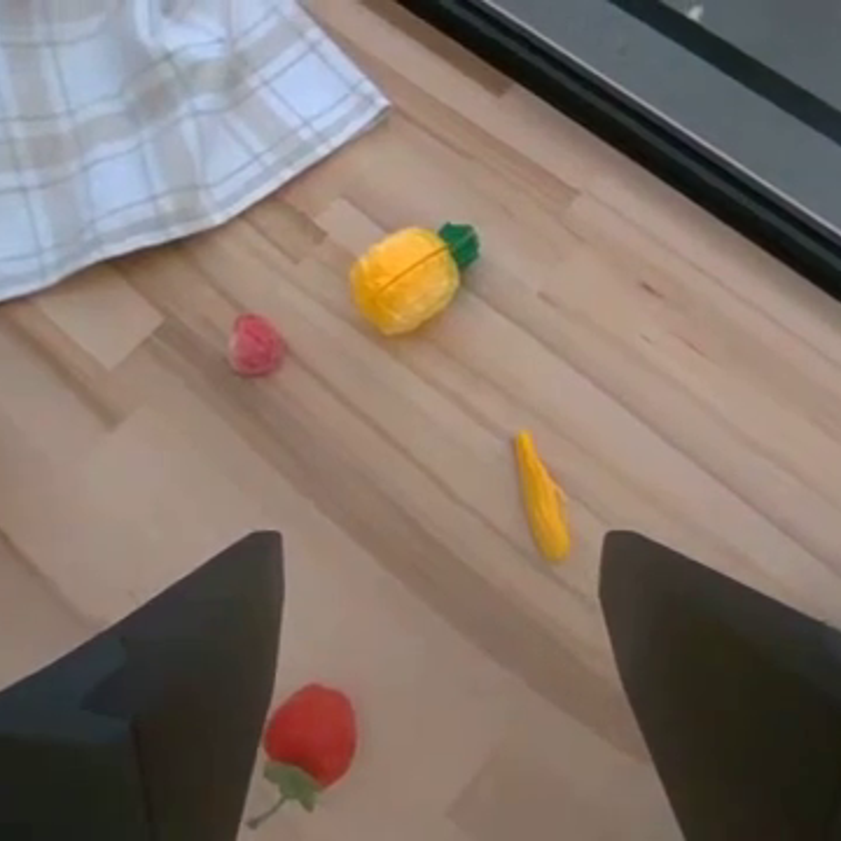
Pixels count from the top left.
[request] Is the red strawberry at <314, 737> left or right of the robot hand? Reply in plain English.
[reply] Left, no doubt.
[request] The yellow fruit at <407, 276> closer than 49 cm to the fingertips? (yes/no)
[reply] yes
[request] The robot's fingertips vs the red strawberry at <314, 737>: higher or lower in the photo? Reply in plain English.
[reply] In the photo, the robot's fingertips appear higher than the red strawberry at <314, 737>.
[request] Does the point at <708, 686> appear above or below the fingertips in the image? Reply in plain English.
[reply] The point at <708, 686> appears below the fingertips in the image.
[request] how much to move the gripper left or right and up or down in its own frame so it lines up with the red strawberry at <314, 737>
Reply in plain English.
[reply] Go 3.9 cm to the left and 17.7 cm down.
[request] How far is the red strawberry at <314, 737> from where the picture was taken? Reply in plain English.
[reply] Close to 31.6 cm.
